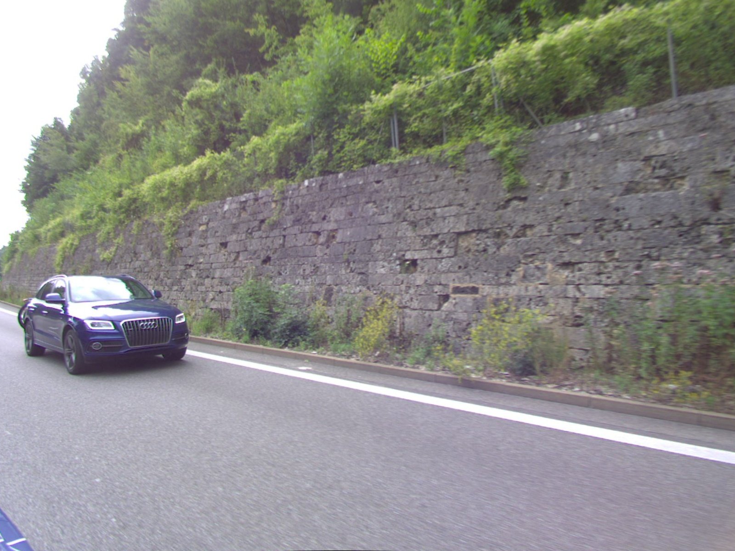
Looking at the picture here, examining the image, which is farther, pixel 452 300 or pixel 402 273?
pixel 402 273

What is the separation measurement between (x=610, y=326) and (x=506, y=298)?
1504 millimetres

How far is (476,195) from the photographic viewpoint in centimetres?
798

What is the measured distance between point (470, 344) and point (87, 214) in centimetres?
2408

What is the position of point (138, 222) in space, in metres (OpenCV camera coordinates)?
(-8.96, -2.00, 17.49)

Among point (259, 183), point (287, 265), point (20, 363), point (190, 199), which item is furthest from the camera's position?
point (190, 199)

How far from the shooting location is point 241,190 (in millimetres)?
13780

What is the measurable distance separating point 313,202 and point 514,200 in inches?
190

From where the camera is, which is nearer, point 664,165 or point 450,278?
point 664,165

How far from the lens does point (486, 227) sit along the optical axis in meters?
7.77

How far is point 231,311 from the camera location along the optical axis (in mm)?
10984

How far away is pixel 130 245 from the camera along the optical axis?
17.8 m

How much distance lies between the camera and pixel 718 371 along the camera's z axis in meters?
5.29

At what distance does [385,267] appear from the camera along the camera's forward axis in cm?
891

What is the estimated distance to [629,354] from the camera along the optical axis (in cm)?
593

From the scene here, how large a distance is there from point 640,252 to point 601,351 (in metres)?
1.40

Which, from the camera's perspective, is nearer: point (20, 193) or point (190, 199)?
point (190, 199)

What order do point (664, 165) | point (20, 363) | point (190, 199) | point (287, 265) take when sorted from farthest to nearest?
point (190, 199) > point (287, 265) > point (20, 363) > point (664, 165)

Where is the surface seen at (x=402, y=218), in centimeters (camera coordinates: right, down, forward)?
(66, -107, 887)

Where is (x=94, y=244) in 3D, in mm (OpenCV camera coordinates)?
(-12988, -1438, 21085)

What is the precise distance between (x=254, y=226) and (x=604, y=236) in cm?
838

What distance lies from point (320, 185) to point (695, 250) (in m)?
7.27

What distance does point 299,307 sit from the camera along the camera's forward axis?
10188 mm
